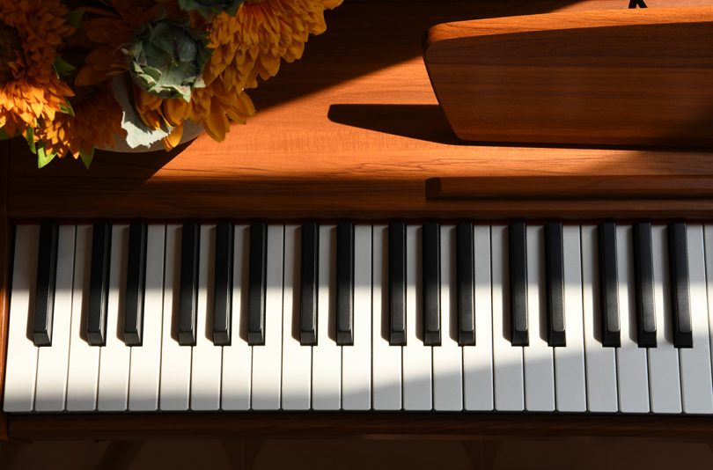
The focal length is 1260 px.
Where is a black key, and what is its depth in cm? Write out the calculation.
Position in the image: (45, 284)
Edge pixels: (41, 345), (49, 222)
Span in pixels = √((49 - 41)² + (345 - 222)²) = 123 px
True span ≈ 9.7 cm
Distance = focal length × true span / span in pixels = 1260 × 9.7 / 123 = 99.4 cm
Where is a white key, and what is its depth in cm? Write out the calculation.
Position in the image: (592, 345)
Edge pixels: (585, 225), (603, 412)
Span in pixels = √((603 - 585)² + (412 - 225)²) = 188 px
True span ≈ 14.5 cm
Distance = focal length × true span / span in pixels = 1260 × 14.5 / 188 = 97.2 cm
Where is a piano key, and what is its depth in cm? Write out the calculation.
Position in the image: (537, 326)
Edge pixels: (535, 225), (539, 410)
Span in pixels = √((539 - 535)² + (410 - 225)²) = 185 px
True span ≈ 14.4 cm
Distance = focal length × true span / span in pixels = 1260 × 14.4 / 185 = 98.1 cm
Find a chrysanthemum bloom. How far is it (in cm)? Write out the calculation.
Position in the image: (84, 123)
Edge pixels: (46, 150), (115, 100)
Span in pixels = √((115 - 46)² + (150 - 100)²) = 85 px
True span ≈ 5.9 cm
Distance = focal length × true span / span in pixels = 1260 × 5.9 / 85 = 87.5 cm
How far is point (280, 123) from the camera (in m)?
0.991
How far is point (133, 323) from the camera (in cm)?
97.3
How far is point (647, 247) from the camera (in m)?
0.976
